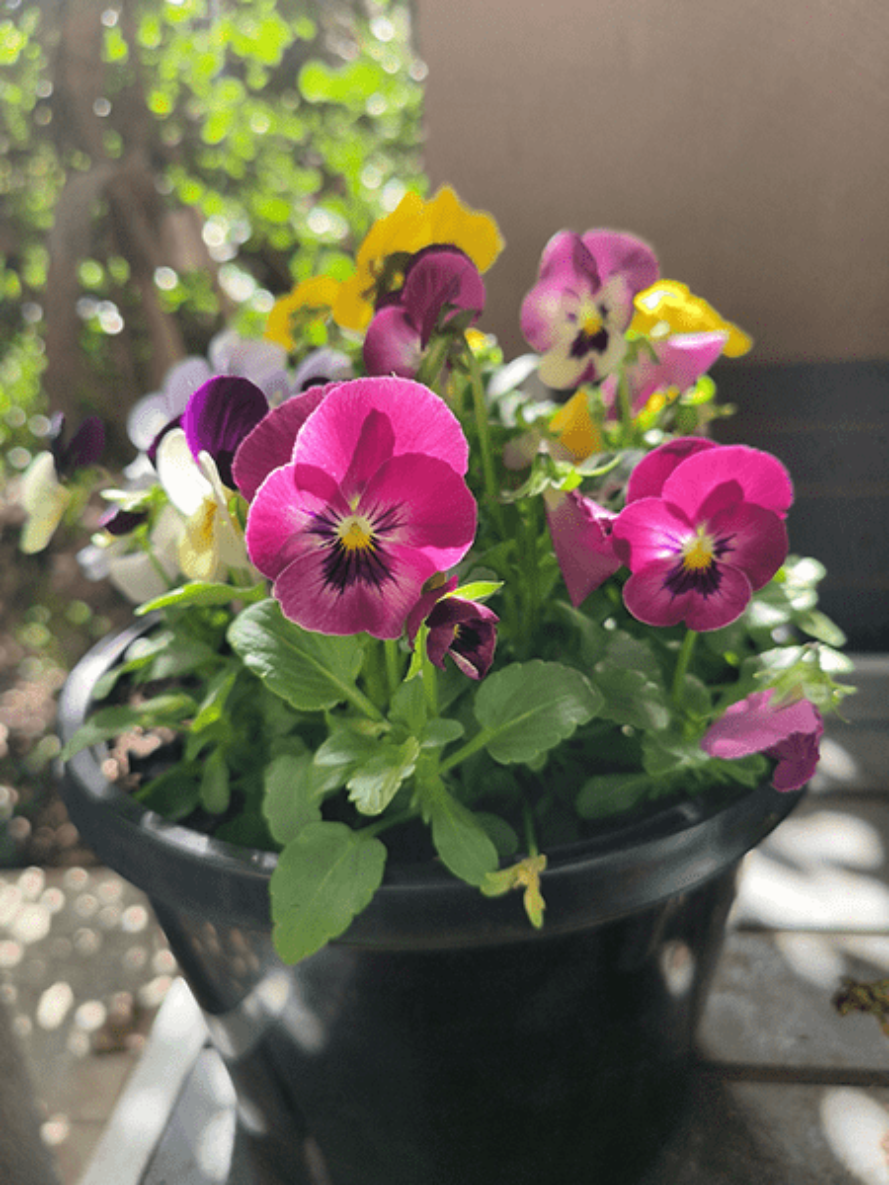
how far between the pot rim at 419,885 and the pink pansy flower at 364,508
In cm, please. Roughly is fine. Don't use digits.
ten centimetres
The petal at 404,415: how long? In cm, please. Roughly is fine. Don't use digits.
four centimetres
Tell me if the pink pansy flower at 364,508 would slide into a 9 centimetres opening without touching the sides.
yes
